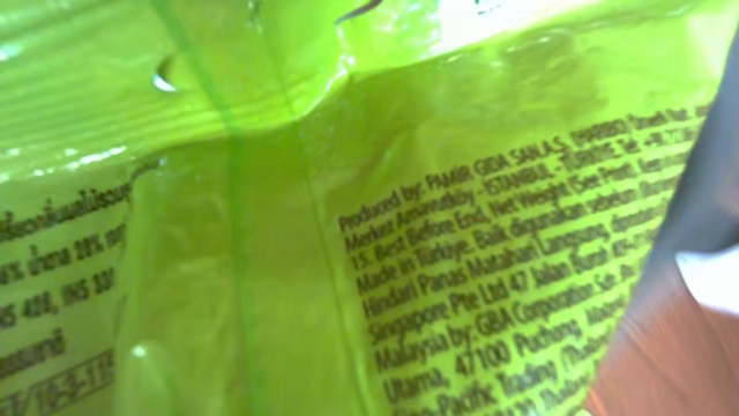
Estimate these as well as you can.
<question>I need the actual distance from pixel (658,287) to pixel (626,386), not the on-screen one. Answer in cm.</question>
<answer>Close to 15.8 centimetres.</answer>
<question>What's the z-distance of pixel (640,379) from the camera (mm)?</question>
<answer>Pixel (640,379) sits about 566 millimetres away.</answer>
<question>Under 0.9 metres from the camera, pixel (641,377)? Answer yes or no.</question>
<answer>Yes</answer>
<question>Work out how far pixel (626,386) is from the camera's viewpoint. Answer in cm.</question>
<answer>About 56.0 centimetres from the camera.</answer>
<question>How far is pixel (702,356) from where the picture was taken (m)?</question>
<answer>Approximately 0.597 metres.</answer>
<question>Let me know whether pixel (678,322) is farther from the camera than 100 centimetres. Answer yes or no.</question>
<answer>No</answer>
